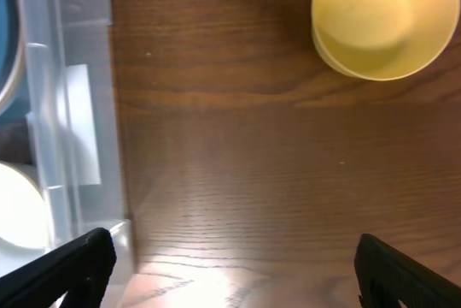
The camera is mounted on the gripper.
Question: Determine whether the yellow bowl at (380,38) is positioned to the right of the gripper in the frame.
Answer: Yes.

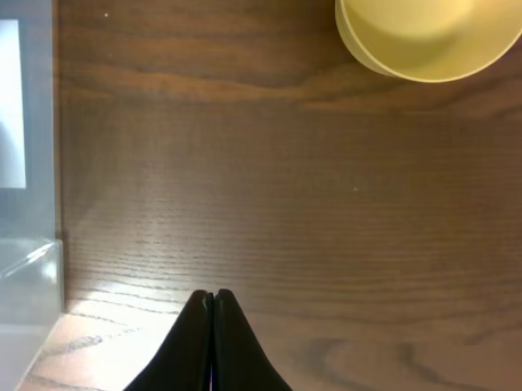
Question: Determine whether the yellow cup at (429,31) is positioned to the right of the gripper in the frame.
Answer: Yes.

